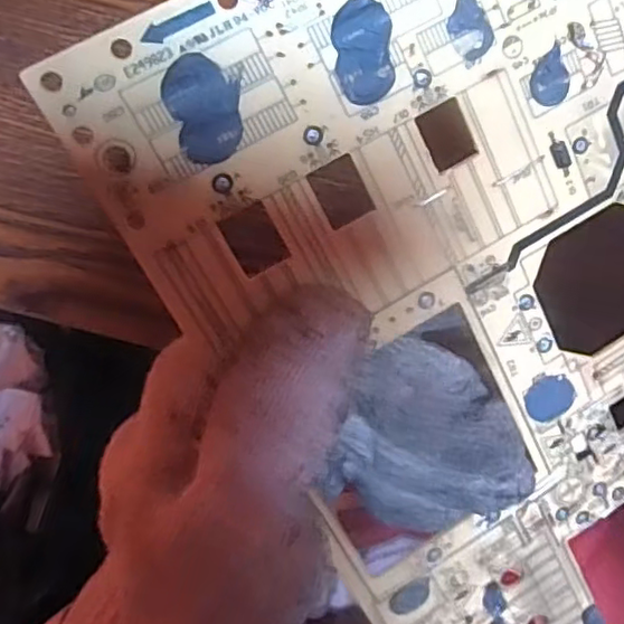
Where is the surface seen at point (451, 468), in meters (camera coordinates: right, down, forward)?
(0.038, 0.038, 0.189)

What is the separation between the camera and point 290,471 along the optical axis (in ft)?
0.525

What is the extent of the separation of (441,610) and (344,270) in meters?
0.113

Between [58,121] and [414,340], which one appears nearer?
[58,121]

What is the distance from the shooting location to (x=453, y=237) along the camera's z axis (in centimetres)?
17.1

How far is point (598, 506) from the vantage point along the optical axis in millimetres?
219

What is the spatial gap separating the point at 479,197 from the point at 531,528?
0.349 feet

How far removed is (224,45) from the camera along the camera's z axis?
14.2cm

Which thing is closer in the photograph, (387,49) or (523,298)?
(387,49)

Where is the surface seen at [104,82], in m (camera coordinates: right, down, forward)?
(-0.043, -0.049, 0.141)

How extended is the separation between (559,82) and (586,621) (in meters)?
0.175

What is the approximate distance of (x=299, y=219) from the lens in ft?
0.532

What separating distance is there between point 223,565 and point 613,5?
0.161 m

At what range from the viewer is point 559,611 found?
9.22 inches

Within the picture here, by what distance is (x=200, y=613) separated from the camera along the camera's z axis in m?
0.175

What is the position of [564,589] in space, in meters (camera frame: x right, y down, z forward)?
(0.081, 0.084, 0.231)

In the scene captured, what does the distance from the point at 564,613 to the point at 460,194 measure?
147 millimetres

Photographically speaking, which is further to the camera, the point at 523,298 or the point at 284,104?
the point at 523,298

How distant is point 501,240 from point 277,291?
0.059 metres

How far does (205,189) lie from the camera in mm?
155

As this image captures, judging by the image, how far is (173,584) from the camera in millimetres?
173
